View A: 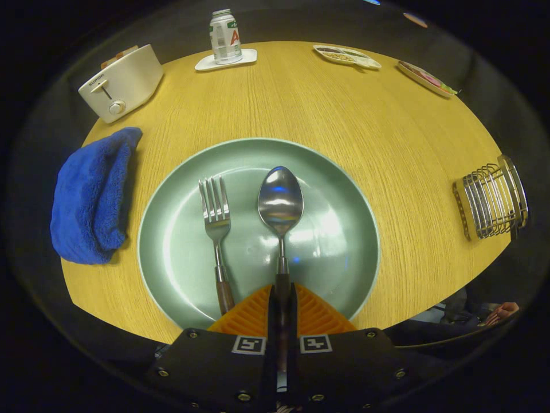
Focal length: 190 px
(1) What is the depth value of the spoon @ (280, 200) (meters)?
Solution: The spoon @ (280, 200) sits about 0.147 meters away.
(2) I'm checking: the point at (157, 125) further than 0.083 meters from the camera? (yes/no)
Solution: Yes.
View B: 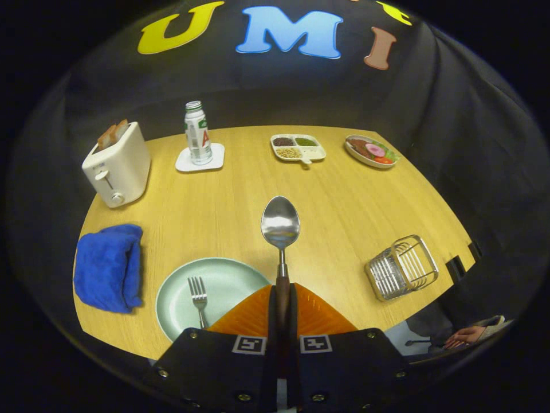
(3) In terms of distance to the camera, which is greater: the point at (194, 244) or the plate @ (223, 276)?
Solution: The point at (194, 244) is deeper.
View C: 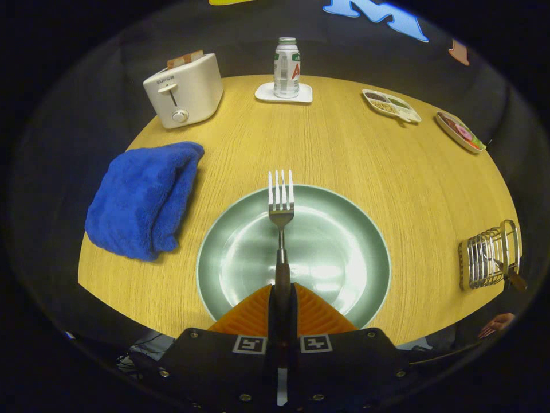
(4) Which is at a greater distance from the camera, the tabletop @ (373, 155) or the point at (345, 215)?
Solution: The tabletop @ (373, 155), I'd say.
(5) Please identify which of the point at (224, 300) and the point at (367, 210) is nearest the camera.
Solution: The point at (224, 300) is nearer the lens.
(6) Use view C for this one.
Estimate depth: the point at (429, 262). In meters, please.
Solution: That's 0.177 meters.
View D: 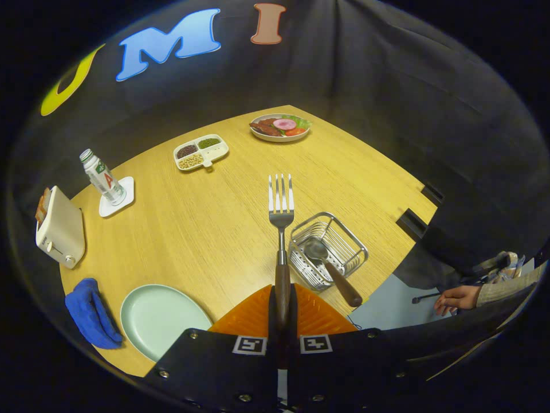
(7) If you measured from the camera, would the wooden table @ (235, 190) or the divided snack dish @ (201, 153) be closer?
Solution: Going with the wooden table.
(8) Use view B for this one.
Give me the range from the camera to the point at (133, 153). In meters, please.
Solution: It's roughly 0.314 meters from the lens.
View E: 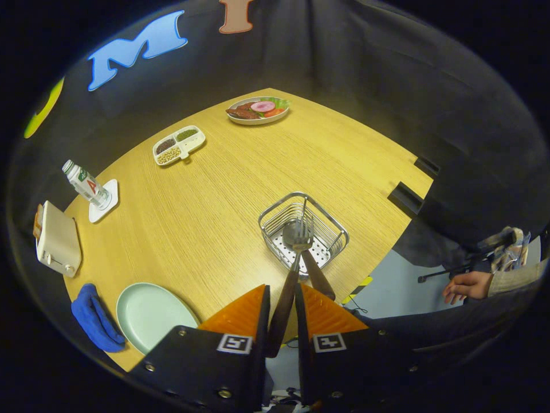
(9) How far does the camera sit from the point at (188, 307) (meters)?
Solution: 0.220 meters.
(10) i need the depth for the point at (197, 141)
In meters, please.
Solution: That's 0.473 meters.
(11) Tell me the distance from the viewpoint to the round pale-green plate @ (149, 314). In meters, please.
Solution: That's 0.212 meters.
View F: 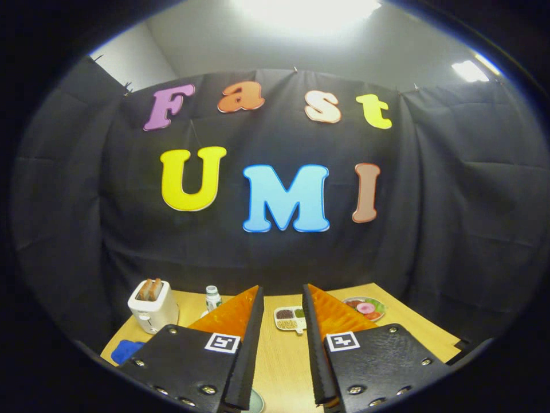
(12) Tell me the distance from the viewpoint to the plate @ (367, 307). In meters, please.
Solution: About 0.608 meters.
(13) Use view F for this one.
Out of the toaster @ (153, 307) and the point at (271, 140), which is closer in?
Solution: The toaster @ (153, 307) is closer to the camera.
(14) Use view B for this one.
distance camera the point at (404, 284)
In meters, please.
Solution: The point at (404, 284) sits about 0.221 meters away.
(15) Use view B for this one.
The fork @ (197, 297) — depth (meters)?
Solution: That's 0.235 meters.
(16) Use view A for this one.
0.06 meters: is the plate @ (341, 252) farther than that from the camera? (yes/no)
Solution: Yes.
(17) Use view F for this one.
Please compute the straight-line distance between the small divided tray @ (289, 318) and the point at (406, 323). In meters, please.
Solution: Around 0.473 meters, point to point.
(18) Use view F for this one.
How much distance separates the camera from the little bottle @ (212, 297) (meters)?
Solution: Roughly 0.489 meters from the viewpoint.
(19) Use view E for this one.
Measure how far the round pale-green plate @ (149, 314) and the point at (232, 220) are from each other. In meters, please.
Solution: The distance is about 0.253 meters.
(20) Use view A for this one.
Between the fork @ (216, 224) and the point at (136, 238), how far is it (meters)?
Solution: Approximately 0.098 meters.
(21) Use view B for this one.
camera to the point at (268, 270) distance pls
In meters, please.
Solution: That's 0.293 meters.
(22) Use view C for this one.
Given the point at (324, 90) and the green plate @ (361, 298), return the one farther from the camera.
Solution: The point at (324, 90).
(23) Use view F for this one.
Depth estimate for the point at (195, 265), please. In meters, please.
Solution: The camera is 0.718 meters from the point at (195, 265).
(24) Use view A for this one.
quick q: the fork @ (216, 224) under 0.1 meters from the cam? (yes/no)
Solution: No.
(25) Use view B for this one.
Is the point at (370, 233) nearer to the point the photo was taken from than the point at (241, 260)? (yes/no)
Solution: No.
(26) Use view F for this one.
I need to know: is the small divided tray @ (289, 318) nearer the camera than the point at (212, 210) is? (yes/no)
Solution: Yes.
